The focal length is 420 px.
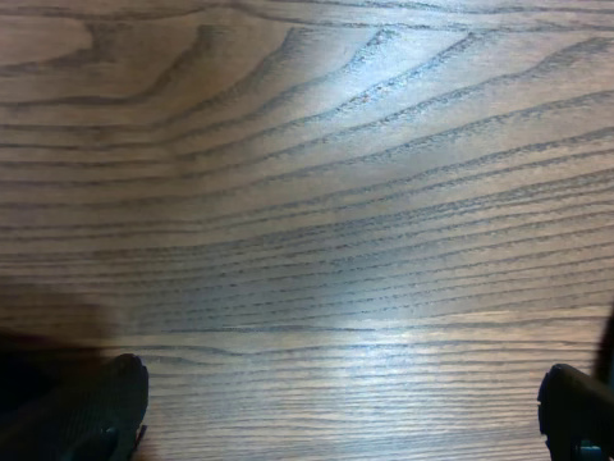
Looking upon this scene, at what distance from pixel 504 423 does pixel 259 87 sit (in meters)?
0.207

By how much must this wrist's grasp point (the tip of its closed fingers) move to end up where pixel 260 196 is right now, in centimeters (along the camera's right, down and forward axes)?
(-2.6, -4.7, 7.1)

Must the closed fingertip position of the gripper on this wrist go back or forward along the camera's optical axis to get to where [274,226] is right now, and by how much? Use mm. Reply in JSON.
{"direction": "forward", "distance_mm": 76}

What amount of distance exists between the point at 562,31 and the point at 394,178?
83 mm

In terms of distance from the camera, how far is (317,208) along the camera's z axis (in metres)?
0.168

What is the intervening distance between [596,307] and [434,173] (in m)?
0.111

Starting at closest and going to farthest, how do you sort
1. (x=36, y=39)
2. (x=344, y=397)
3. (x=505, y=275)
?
(x=36, y=39) → (x=505, y=275) → (x=344, y=397)

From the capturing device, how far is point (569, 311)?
18.9 cm

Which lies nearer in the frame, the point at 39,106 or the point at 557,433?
the point at 557,433

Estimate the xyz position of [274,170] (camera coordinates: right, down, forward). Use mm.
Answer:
(-12, -23, 163)

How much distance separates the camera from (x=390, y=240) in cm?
17.4

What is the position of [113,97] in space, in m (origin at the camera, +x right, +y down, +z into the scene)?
(-0.068, -0.047, 0.153)

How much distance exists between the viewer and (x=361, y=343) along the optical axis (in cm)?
19.2

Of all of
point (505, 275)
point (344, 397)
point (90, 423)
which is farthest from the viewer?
point (344, 397)

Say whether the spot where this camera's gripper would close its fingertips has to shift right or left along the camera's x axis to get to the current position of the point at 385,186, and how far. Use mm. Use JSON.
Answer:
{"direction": "right", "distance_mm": 24}

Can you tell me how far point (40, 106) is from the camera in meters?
0.153

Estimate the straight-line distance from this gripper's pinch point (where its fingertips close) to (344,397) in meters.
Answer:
0.119

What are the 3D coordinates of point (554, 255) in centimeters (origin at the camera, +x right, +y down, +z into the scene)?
(11.3, 1.1, 17.8)

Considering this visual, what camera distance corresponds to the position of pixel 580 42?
0.147 meters

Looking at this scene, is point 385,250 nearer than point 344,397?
Yes

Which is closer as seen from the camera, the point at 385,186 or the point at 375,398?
the point at 385,186

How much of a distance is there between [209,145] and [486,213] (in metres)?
0.116

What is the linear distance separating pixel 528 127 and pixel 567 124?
1.6 centimetres

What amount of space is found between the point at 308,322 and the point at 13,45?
14.7cm

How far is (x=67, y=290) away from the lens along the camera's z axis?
178 mm

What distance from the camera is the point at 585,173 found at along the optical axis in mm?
165

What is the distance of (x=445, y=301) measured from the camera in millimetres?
185
